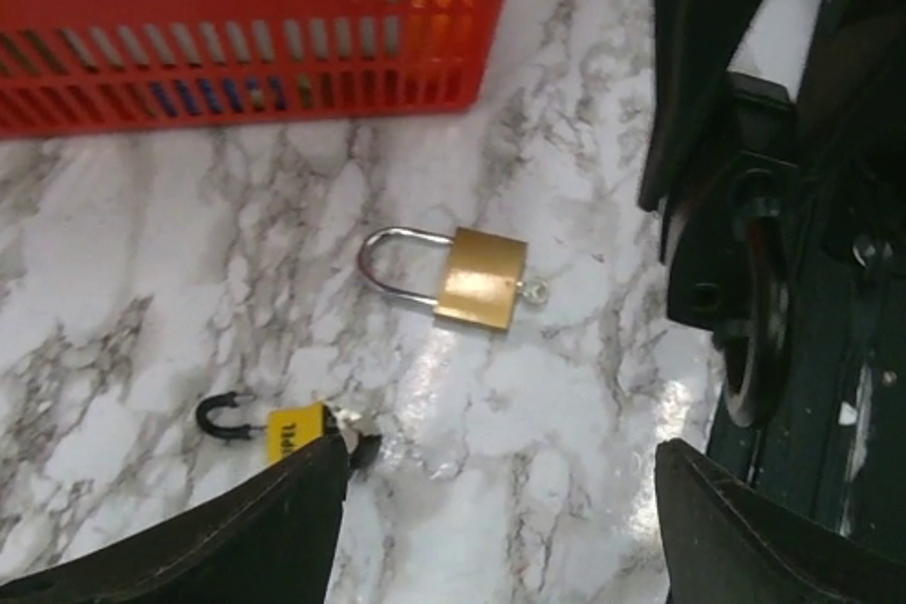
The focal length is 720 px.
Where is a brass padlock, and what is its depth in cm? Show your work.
Position in the image: (480, 290)
Endpoints: (361, 251), (546, 293)
Span in the image = √((546 − 361)² + (293 − 251)²) = 190 px
Actual span ≈ 13.0 cm
Depth = focal length × actual span / span in the image = 720 × 13.0 / 190 = 49.3 cm
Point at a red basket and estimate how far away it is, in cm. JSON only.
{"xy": [81, 24], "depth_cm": 39.4}
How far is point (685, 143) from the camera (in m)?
0.188
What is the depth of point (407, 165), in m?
0.519
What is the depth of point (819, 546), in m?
0.088
